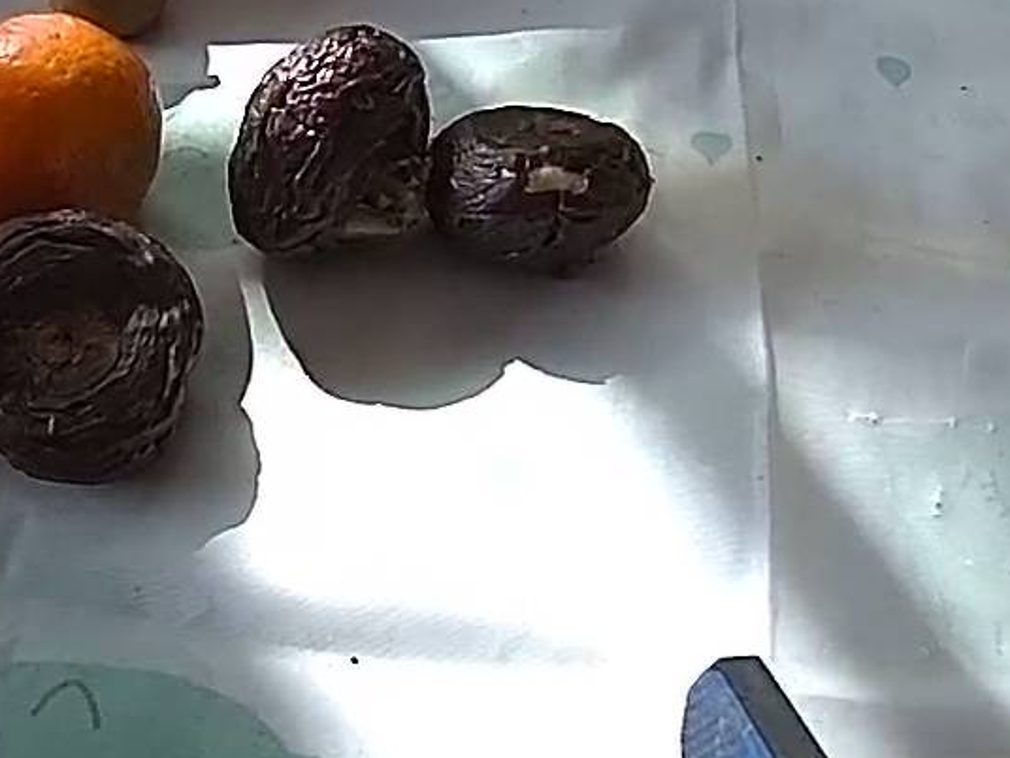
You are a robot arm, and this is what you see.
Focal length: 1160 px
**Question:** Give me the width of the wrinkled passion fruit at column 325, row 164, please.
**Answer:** 2.9 cm.

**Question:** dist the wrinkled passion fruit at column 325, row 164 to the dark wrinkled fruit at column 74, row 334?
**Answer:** 4.4 cm.

